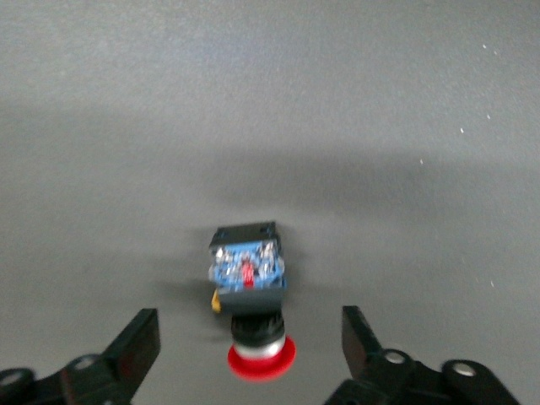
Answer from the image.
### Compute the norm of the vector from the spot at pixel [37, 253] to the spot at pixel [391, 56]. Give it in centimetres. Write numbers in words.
Twenty-one centimetres.

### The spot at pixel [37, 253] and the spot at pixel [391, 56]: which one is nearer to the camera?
The spot at pixel [391, 56].

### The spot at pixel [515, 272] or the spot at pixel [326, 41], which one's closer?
The spot at pixel [326, 41].

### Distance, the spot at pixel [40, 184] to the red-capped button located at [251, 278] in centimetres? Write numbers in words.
Twelve centimetres.

